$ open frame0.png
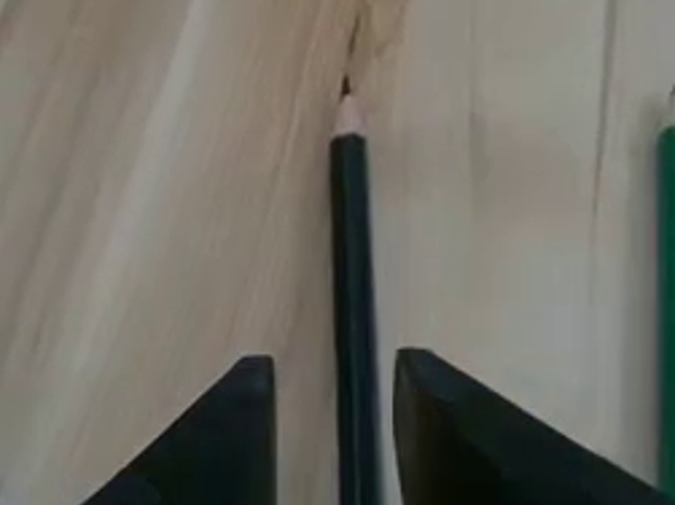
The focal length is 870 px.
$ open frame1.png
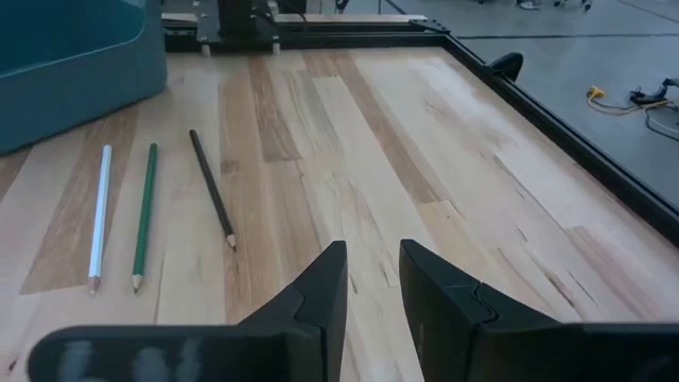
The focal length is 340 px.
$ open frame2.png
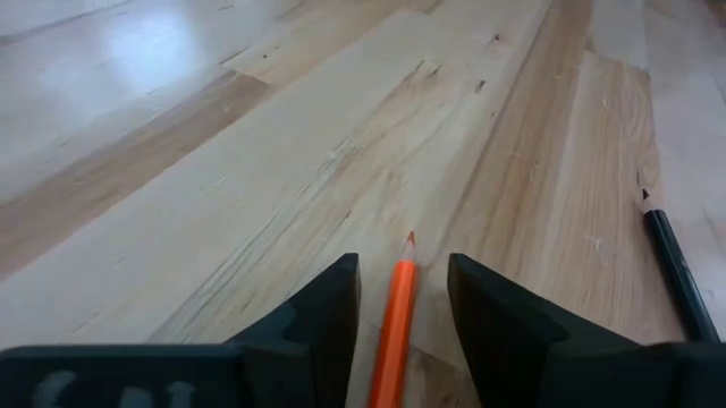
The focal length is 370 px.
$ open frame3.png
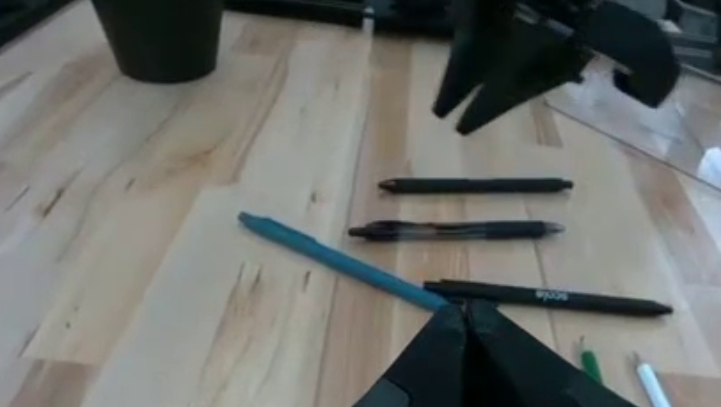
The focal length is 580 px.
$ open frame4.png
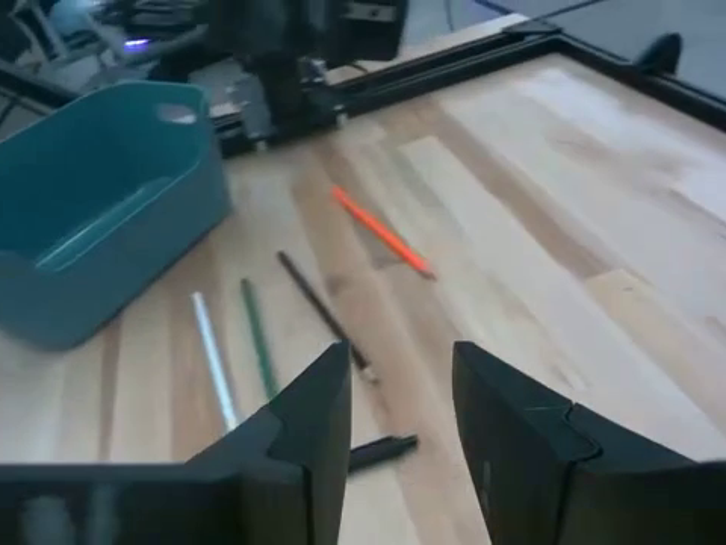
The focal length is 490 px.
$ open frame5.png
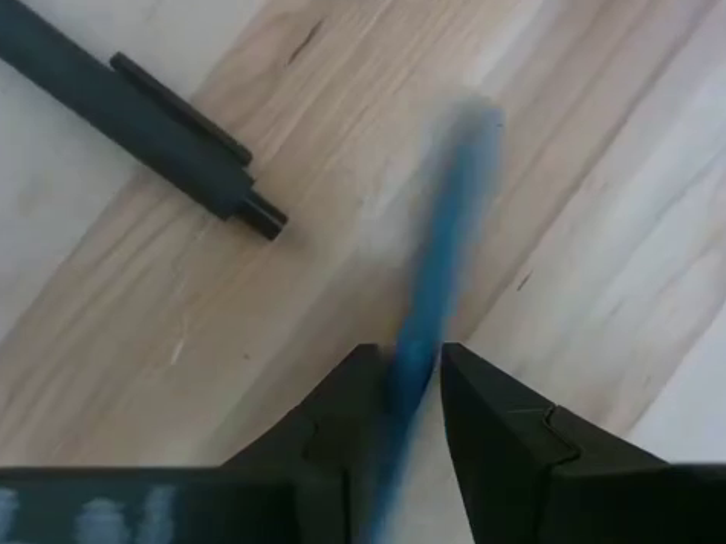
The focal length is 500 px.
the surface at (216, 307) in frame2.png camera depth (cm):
10.0
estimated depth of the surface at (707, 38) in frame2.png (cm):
26.3
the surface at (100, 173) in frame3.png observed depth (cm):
39.5
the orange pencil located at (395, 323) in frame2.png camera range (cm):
10.1
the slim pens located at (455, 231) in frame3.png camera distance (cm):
36.5
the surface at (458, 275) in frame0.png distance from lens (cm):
16.1
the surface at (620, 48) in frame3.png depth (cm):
27.6
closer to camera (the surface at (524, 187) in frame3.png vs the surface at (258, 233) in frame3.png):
surface at (258, 233) in frame3.png
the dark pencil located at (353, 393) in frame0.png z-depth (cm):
14.5
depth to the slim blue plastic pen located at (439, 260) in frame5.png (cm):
11.1
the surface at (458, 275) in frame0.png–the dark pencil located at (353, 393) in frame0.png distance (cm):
3.1
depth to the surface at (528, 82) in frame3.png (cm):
34.0
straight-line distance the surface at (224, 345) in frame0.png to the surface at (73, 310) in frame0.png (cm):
2.6
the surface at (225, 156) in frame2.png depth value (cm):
13.6
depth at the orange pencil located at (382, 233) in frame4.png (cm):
44.4
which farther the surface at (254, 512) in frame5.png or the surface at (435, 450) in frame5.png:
surface at (435, 450) in frame5.png
